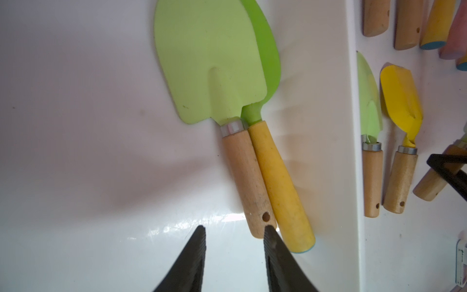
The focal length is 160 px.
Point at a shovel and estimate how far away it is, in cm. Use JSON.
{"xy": [398, 84], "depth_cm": 21.1}
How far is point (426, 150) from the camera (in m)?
0.28
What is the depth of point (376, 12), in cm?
18.4
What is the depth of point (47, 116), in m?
0.10
